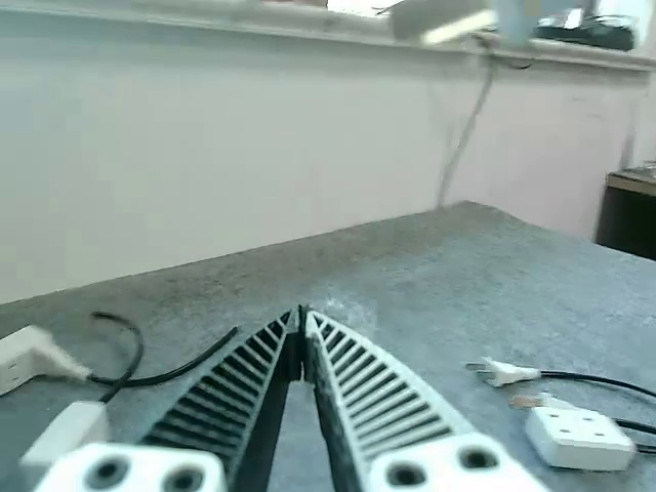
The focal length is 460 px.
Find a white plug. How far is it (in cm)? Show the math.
Position in the image: (31, 354)
Edges: (35, 326), (44, 374)
Apparent span = √((44 - 35)² + (374 - 326)²) = 49 px
True span ≈ 3.4 cm
Depth = focal length · true span / apparent span = 460 · 3.4 / 49 = 31.9 cm
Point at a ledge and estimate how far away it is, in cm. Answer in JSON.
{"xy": [238, 15], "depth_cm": 39.0}
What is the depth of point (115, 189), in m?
0.433
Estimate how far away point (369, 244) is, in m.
0.582
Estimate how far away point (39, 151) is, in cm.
38.7
